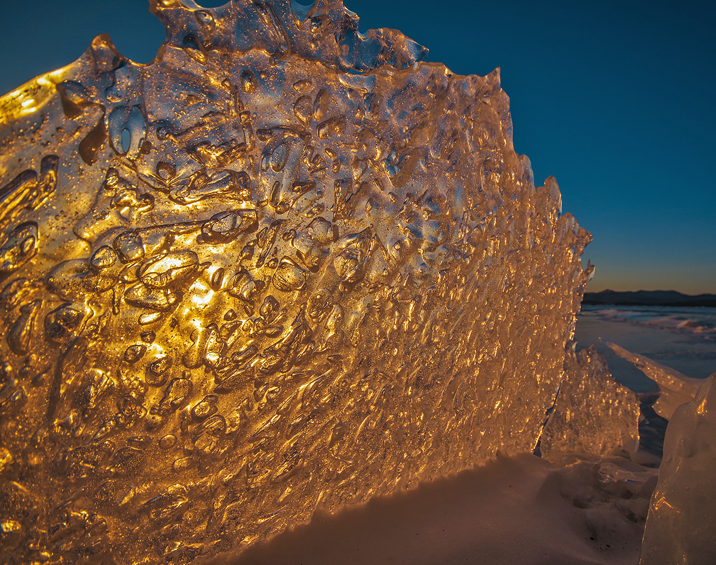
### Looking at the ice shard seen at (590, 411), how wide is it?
I'd say 1.0 feet.

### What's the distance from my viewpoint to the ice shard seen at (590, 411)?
4.5 feet or so.

